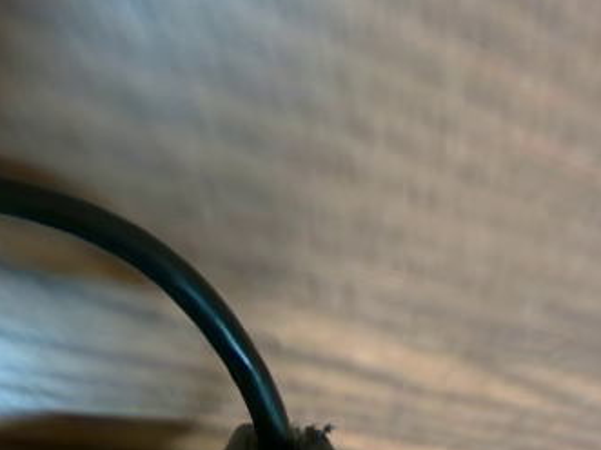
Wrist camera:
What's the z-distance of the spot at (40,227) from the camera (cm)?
The spot at (40,227) sits about 9.0 cm away.
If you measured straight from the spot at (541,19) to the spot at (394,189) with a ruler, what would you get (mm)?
Approximately 43 mm.
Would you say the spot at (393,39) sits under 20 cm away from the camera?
Yes
